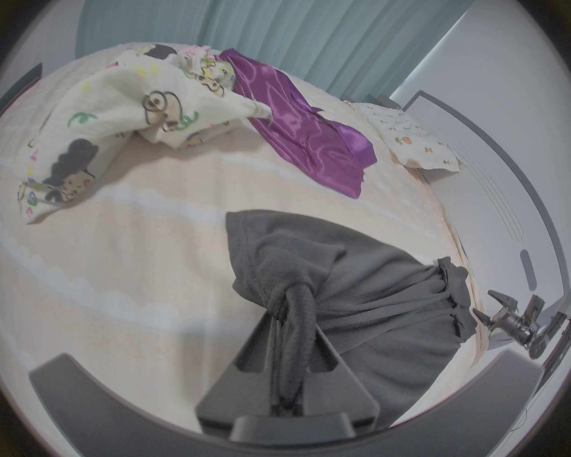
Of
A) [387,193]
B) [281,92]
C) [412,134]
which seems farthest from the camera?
[412,134]

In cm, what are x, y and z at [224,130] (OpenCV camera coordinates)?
(-7.2, -11.6, 16.4)

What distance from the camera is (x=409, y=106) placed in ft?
2.622

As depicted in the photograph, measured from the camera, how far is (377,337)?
0.129m

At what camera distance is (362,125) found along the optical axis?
0.595 metres

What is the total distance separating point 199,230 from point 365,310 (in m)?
0.160

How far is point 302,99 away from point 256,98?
114mm

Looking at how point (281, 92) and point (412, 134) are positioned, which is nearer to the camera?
point (281, 92)

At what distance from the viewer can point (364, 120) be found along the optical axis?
0.697 meters

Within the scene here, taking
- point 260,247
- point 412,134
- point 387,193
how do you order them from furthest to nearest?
point 412,134 > point 387,193 > point 260,247

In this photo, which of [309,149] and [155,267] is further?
[309,149]

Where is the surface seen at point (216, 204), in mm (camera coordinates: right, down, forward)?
(-56, -20, 123)

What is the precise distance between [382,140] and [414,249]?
599 mm

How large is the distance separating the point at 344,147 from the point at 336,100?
833mm

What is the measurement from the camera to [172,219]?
10.2cm

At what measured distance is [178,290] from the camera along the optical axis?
8.4 cm

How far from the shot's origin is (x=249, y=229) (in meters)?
0.123

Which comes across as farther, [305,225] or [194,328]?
[305,225]

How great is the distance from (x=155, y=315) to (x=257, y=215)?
10.2 centimetres

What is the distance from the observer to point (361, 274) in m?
0.140

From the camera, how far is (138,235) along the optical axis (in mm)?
85

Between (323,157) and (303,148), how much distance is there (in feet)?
0.098

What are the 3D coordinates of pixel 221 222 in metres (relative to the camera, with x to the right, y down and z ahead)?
(-0.050, -0.005, 0.118)
